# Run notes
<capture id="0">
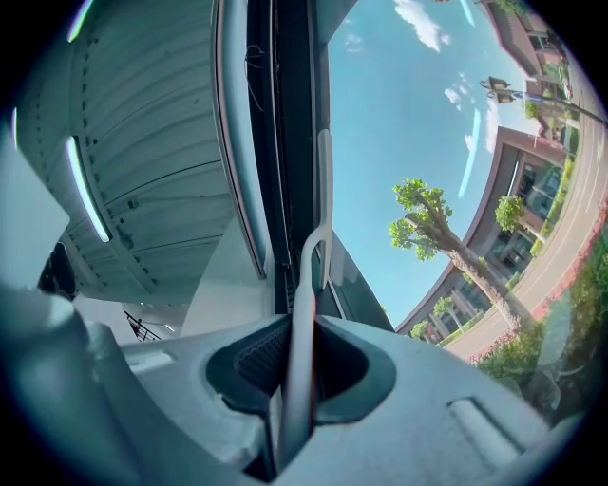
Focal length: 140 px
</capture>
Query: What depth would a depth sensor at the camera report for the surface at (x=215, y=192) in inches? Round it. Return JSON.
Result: {"answer_in": 43}
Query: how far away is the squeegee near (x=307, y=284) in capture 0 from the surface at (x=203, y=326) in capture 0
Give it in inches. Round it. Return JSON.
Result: {"answer_in": 12}
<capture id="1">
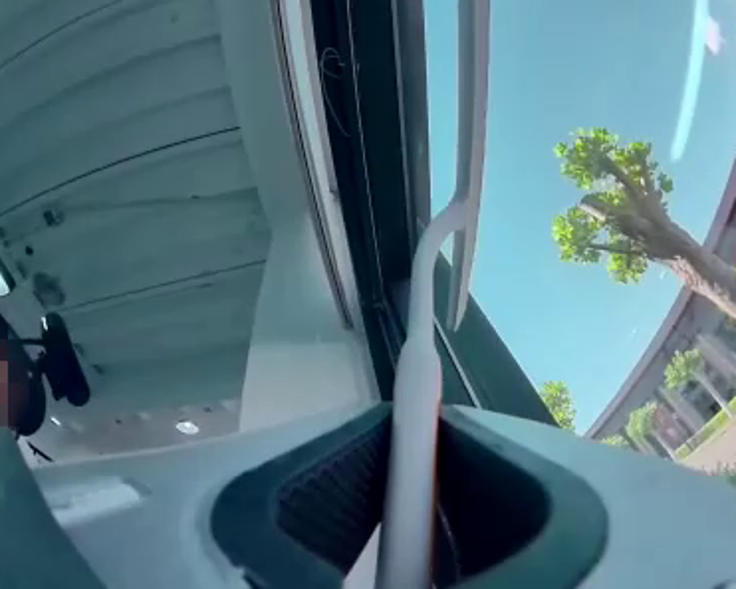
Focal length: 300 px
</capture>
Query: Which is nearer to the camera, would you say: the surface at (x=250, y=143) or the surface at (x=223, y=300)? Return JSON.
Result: {"answer": "surface at (x=250, y=143)"}
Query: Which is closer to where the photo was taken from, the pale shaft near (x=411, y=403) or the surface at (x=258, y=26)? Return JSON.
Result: {"answer": "pale shaft near (x=411, y=403)"}
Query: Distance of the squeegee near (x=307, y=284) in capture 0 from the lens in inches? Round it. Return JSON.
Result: {"answer_in": 4}
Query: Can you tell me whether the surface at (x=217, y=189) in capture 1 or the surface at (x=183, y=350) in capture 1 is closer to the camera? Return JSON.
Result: {"answer": "surface at (x=217, y=189) in capture 1"}
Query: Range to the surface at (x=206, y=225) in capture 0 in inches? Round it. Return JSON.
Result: {"answer_in": 49}
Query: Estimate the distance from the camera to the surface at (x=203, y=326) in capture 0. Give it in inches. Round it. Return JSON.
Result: {"answer_in": 10}
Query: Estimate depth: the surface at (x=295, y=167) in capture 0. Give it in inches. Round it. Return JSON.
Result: {"answer_in": 9}
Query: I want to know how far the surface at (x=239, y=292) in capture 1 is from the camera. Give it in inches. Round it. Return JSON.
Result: {"answer_in": 67}
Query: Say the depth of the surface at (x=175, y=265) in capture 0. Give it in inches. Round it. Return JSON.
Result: {"answer_in": 56}
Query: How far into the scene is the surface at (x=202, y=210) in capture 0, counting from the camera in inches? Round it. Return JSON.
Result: {"answer_in": 45}
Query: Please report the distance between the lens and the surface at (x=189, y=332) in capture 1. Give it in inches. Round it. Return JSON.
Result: {"answer_in": 72}
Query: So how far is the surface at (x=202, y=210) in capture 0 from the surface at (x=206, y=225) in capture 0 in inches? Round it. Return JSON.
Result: {"answer_in": 6}
